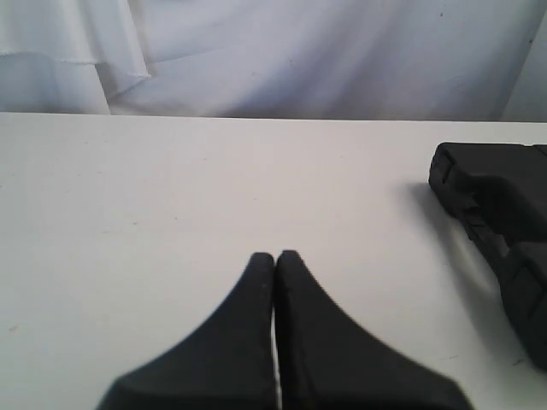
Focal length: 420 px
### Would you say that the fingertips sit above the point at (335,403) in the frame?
yes

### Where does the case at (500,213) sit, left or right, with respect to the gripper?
right

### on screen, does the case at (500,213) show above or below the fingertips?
above

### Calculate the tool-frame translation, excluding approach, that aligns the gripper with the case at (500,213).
21.9 centimetres right, 9.8 centimetres down

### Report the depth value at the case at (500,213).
41.1 centimetres

